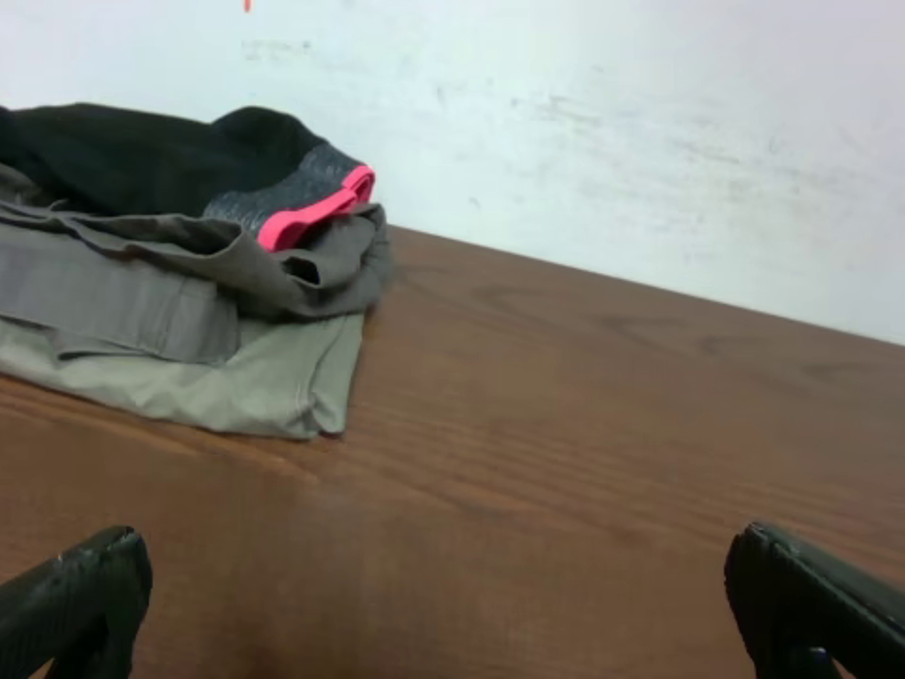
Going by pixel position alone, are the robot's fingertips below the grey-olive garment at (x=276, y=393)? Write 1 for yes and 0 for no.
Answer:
1
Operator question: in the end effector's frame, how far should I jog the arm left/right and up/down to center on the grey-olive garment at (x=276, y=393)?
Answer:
left 8.5 cm; down 9.1 cm
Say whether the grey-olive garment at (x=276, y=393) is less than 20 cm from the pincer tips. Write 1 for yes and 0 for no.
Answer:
0
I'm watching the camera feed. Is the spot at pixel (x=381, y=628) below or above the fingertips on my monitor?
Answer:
below
